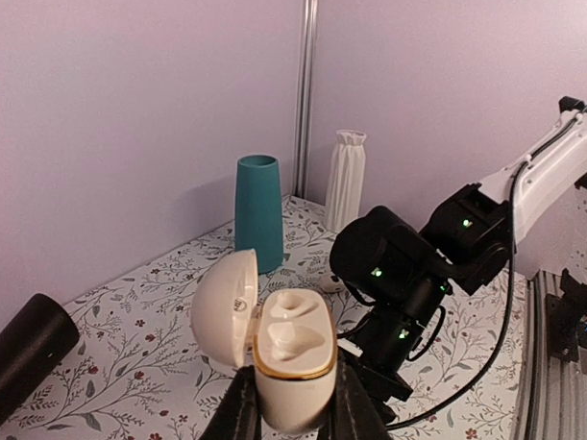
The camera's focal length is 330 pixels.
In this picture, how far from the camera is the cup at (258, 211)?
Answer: Estimated at 57.1 centimetres.
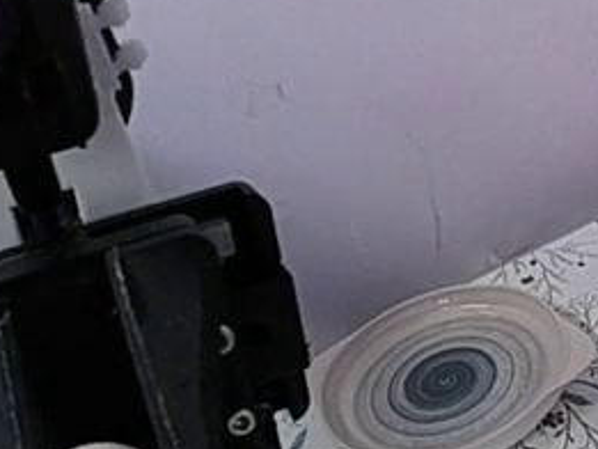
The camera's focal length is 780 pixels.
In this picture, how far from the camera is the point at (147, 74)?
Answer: Estimated at 62.1 centimetres.
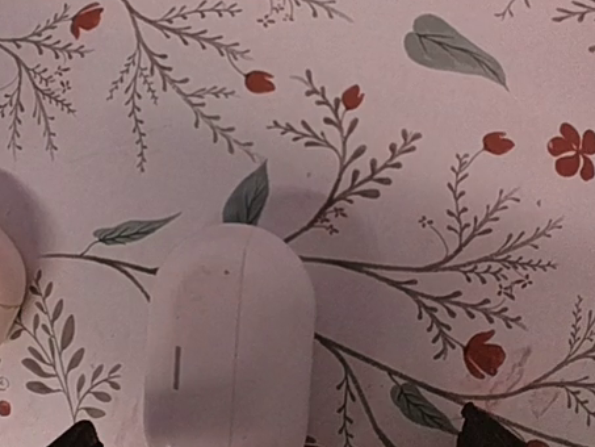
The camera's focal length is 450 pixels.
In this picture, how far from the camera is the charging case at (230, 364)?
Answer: Estimated at 9.0 centimetres.
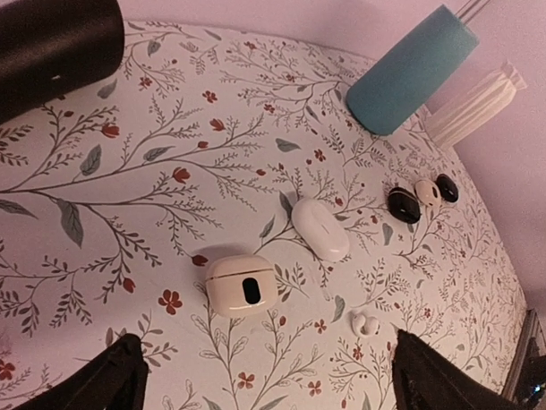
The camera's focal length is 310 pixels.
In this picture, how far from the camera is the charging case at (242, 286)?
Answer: Estimated at 20.5 centimetres.
